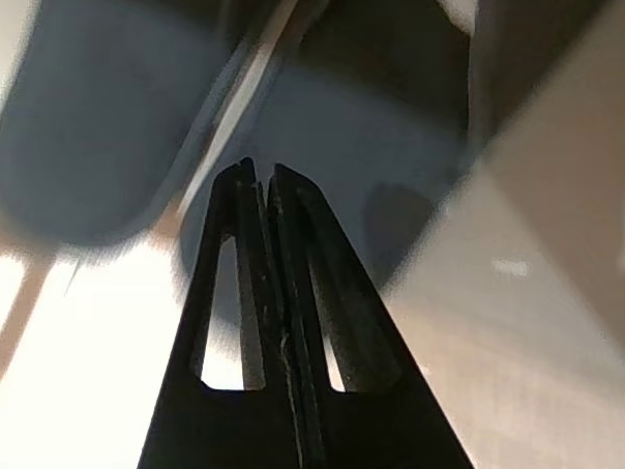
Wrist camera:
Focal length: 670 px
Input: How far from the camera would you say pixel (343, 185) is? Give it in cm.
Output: 26cm.
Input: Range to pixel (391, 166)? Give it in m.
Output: 0.26m.
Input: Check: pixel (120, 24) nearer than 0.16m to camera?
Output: No.
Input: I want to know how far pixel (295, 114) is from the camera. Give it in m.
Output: 0.26m.
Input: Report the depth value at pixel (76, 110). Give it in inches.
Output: 10in.
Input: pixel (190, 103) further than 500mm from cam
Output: No.
